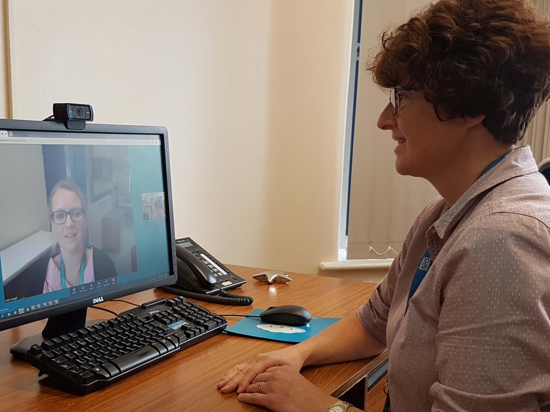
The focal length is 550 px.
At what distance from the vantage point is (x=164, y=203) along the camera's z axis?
4.32 feet

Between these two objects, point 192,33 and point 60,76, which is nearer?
point 60,76

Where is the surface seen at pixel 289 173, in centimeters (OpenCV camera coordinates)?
(7, -15, 254)

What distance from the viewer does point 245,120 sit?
231cm

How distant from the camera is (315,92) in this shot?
8.37 feet

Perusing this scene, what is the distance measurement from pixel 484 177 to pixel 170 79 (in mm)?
1261

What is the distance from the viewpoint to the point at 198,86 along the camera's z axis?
2.04 metres

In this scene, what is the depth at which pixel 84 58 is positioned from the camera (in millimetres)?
1584

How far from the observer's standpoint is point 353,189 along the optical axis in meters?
2.83

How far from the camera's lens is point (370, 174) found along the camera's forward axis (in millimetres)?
2824

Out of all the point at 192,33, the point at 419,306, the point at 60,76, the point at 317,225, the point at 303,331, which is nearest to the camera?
the point at 419,306

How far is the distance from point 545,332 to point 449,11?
0.56 m

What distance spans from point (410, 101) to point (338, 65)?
5.34 feet

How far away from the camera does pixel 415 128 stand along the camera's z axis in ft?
3.35

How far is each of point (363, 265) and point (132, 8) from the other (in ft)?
5.47

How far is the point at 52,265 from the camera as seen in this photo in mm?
1032

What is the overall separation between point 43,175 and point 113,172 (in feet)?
0.55

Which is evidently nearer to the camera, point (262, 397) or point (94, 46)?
point (262, 397)

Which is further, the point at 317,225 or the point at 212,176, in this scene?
the point at 317,225

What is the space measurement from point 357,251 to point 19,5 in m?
1.95

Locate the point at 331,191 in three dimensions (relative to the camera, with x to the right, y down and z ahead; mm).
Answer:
(273, -68, 2665)

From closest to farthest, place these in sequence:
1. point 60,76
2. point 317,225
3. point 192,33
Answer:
1. point 60,76
2. point 192,33
3. point 317,225

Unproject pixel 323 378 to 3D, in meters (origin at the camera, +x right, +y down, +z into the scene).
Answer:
(0.09, 0.33, 1.05)
